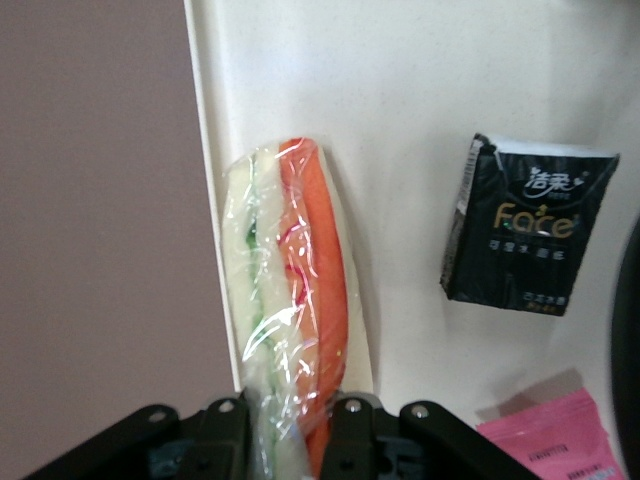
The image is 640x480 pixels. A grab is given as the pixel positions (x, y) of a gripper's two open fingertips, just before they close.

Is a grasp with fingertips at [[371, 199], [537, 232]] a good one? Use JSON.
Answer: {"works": false, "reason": "finger_hits_object"}

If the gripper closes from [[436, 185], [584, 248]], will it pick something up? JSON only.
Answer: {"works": true}

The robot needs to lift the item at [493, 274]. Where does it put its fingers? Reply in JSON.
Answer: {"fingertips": [[435, 163], [580, 274]]}

